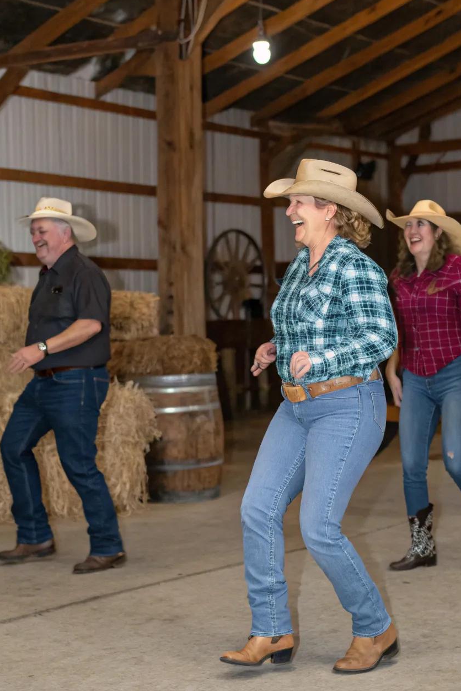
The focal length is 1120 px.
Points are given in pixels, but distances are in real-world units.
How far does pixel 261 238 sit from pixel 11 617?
11.3 metres

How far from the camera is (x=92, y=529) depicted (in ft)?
15.9

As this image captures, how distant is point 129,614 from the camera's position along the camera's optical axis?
4.14 metres

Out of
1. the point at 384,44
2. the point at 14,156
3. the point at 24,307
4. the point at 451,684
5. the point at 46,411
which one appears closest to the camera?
the point at 451,684

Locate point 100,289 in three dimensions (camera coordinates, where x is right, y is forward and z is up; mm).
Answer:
(-552, 4761, 238)

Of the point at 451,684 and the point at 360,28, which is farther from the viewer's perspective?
the point at 360,28

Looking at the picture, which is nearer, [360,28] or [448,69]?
[360,28]

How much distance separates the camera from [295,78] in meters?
14.2

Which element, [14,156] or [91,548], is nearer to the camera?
[91,548]

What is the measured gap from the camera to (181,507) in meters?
6.63

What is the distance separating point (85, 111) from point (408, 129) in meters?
6.72

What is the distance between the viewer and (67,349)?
4.67 m

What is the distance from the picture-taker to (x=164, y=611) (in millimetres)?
4168

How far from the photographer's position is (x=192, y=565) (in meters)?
5.01

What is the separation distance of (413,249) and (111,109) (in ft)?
27.5

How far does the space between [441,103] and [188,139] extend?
938cm

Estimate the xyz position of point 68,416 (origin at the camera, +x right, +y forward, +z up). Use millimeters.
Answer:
(-675, 4678, -296)

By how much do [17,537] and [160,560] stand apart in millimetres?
685

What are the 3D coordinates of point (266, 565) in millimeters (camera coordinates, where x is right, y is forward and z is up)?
(105, 3269, -638)

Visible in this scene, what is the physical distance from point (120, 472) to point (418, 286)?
2394 mm

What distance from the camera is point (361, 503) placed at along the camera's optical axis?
261 inches

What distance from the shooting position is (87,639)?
379 cm

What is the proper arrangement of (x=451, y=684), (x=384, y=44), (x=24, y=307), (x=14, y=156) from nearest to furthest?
1. (x=451, y=684)
2. (x=24, y=307)
3. (x=14, y=156)
4. (x=384, y=44)
